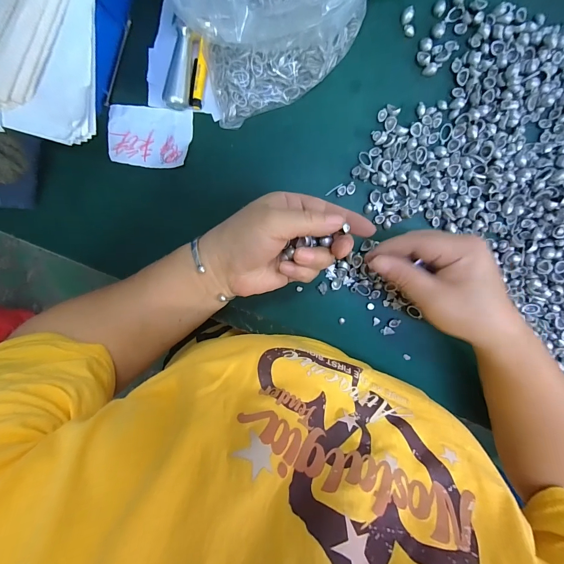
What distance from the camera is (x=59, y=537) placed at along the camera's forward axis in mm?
107

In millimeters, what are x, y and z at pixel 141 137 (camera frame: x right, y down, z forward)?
(-130, -132, 293)

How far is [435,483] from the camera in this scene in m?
0.195

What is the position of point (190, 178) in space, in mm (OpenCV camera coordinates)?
(-85, -96, 295)

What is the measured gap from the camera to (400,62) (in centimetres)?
28.2

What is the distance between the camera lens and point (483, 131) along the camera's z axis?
0.283m

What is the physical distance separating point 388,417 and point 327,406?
47mm

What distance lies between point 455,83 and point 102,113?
0.316 m

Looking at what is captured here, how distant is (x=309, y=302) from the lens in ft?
1.038

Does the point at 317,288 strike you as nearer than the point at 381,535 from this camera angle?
No

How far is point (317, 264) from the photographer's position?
243 mm

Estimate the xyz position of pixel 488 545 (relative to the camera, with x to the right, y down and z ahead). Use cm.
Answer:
(10.9, 13.9, 16.9)

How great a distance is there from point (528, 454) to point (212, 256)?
0.987 feet

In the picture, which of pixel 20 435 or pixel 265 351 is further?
pixel 265 351

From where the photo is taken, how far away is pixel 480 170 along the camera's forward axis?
28.7 centimetres

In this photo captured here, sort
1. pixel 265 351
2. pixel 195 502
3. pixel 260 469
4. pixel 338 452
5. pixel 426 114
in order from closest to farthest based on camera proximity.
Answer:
1. pixel 195 502
2. pixel 260 469
3. pixel 338 452
4. pixel 265 351
5. pixel 426 114

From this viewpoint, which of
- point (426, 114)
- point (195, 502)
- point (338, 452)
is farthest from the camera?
point (426, 114)

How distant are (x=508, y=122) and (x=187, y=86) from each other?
0.284m

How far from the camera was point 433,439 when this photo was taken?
21.4 cm

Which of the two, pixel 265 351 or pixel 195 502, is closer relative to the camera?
pixel 195 502

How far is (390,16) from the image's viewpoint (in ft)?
0.904

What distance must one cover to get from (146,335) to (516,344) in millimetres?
281

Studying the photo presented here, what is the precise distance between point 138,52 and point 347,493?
15.18 inches
